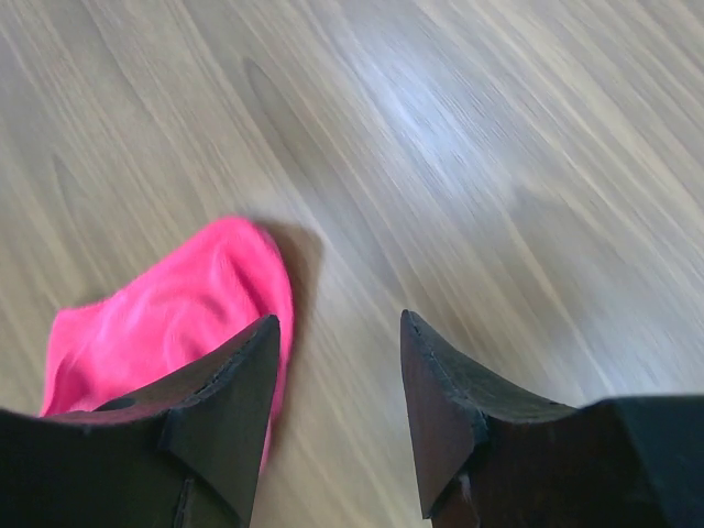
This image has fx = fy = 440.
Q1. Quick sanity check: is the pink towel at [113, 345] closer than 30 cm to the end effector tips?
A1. yep

